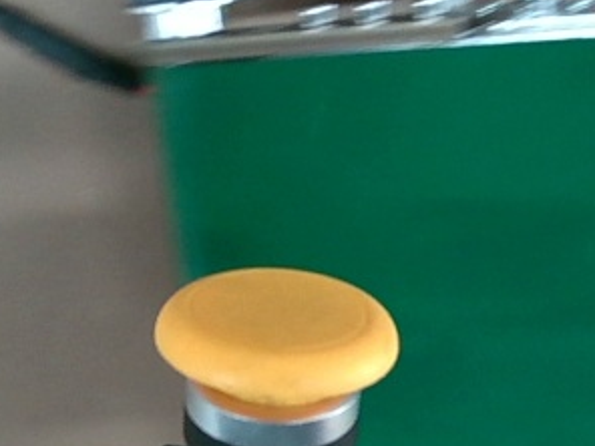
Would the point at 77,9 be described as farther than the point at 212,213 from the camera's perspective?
Yes

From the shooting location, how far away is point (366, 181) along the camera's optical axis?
0.204 metres

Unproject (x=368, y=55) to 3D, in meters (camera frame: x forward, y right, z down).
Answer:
(0.193, 0.018, -0.042)

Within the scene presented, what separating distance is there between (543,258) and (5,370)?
0.205 meters

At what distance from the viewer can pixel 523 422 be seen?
0.228m

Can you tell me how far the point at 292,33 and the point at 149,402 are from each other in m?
0.170

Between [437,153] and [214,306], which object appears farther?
[437,153]

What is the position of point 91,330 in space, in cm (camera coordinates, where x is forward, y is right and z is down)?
(29.4, -7.7, 4.0)

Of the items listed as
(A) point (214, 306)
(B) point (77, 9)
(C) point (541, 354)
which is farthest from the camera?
(B) point (77, 9)

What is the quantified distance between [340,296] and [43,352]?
0.197 m

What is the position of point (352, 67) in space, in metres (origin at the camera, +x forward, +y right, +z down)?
(0.194, 0.014, -0.039)

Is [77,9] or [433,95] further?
[77,9]

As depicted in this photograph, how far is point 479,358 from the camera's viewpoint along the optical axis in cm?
22.1

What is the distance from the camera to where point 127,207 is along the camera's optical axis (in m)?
0.278

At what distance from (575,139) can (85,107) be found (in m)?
0.159

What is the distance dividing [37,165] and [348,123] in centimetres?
12.7

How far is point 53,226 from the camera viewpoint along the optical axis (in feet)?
0.918

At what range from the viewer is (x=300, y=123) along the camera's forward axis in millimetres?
199

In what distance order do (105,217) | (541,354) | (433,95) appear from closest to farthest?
(433,95)
(541,354)
(105,217)

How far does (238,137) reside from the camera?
0.660 feet

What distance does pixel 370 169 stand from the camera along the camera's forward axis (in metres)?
0.203

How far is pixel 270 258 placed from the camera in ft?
0.698

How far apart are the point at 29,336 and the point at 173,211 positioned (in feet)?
0.382
